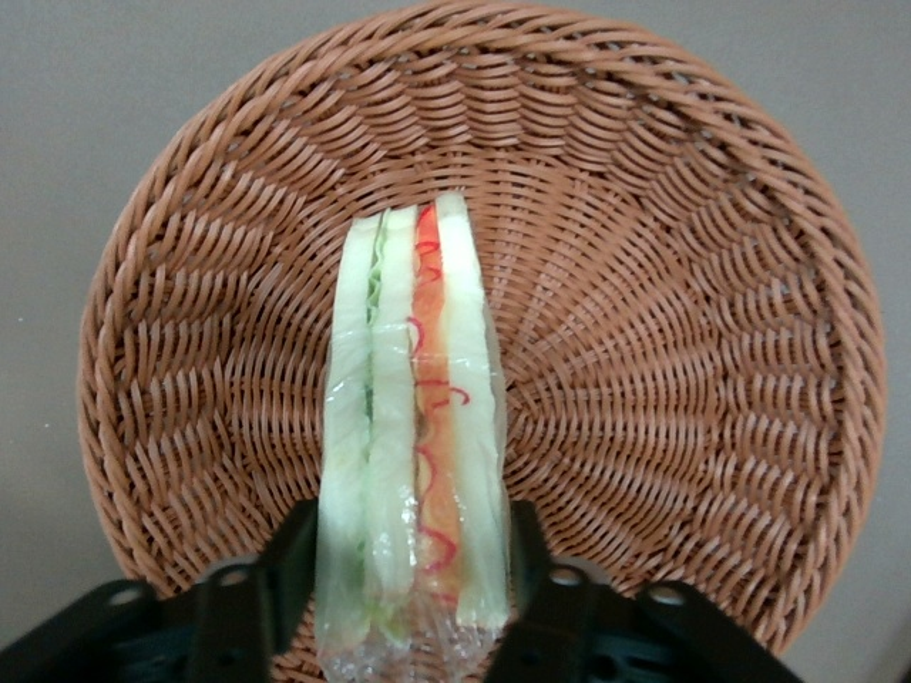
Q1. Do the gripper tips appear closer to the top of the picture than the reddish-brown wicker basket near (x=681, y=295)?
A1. No

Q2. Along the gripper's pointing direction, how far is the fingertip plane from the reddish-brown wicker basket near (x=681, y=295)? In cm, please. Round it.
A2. 8 centimeters

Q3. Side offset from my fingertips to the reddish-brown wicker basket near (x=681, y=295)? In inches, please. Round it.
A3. Right by 4 inches

